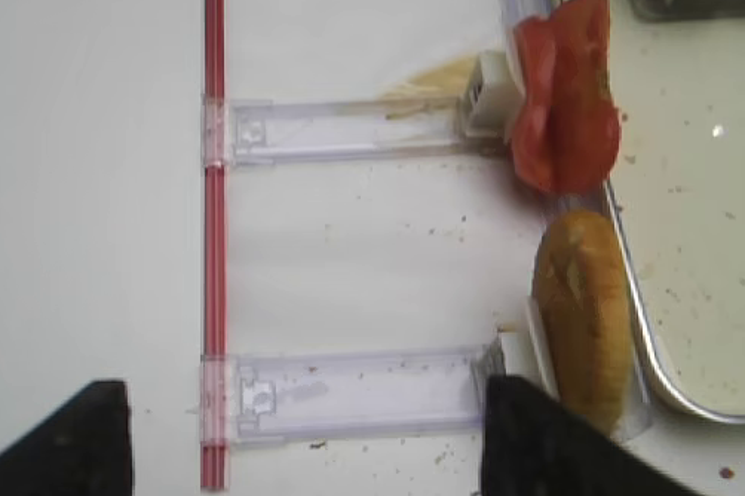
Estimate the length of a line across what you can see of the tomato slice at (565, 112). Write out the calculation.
Real span ≈ 8.8 cm
Endpoints: (565, 2), (565, 193)
Span in the image = 193 − 2 = 191 px
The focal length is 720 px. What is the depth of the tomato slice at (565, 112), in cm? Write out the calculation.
Distance = focal length × real span ÷ span in the image = 720 × 8.8 ÷ 191 = 33.2 cm
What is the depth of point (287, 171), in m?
0.369
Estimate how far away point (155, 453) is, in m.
0.312
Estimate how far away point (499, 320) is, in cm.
33.5
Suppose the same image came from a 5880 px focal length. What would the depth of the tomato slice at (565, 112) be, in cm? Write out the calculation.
Distance = focal length × real span ÷ span in the image = 5880 × 8.8 ÷ 191 = 270.9 cm
